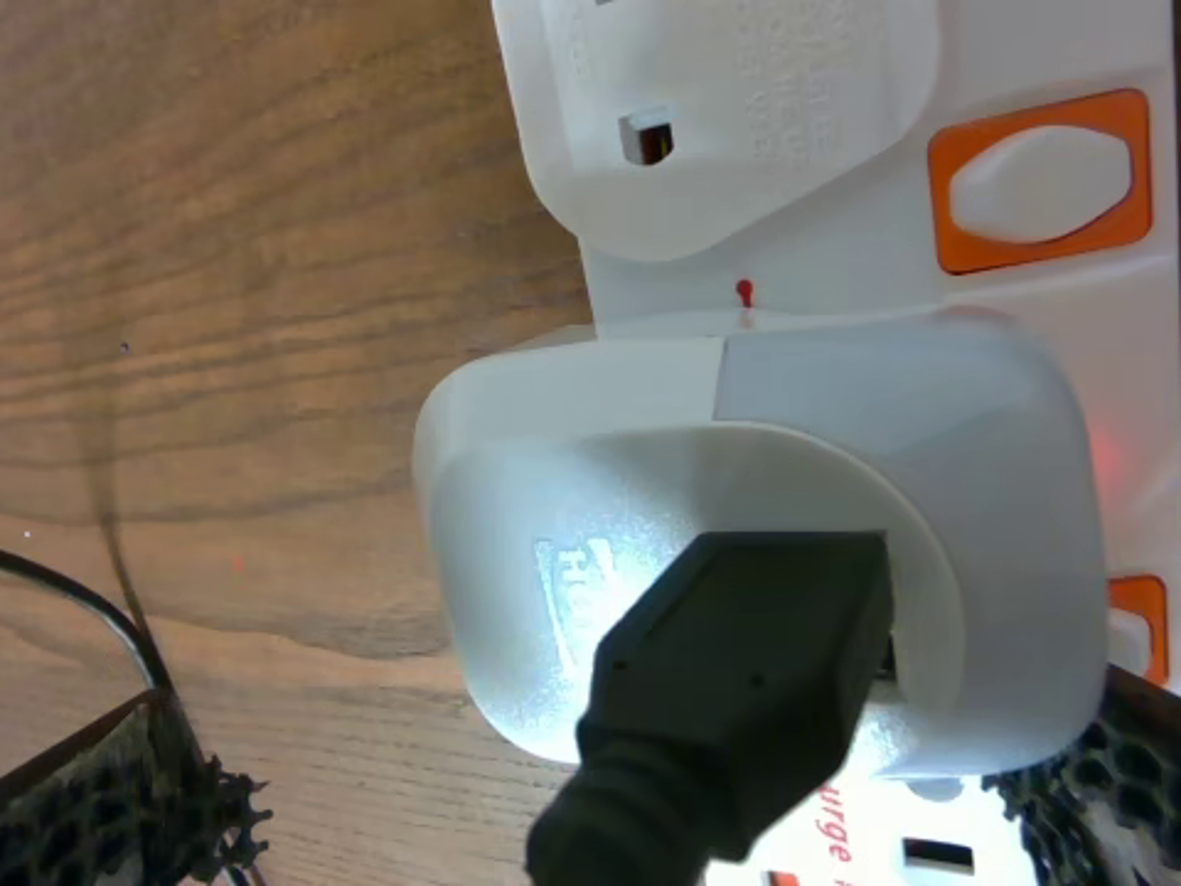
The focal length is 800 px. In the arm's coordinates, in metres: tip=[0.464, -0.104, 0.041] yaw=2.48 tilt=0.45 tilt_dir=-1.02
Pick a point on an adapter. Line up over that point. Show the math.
Adapter: pixel (744, 468)
Where the gripper would land: (564, 732)
Offset right in the image ≈ 0.019 m
Offset up in the image ≈ 0.038 m
Image right, in the arm's axes = (cos(yaw), sin(yaw)) = (cos(2.48), sin(2.48)) = (-0.789, 0.614)
Image up, in the arm's axes = (-sin(yaw), cos(yaw)) = (-0.614, -0.789)
Move = offset right · image right + offset up · image up = 0.019 · (-0.789, 0.614) + 0.038 · (-0.614, -0.789) = (-0.038, -0.018) m
Goal = tip + move = (0.464, -0.104) + (-0.038, -0.018) = (0.426, -0.122) m
Length of the move = √((-0.038)² + (-0.018)²) = 0.042 m
Already lined up (within 0.02 m)? 0.042 ≥ 0.02, so no
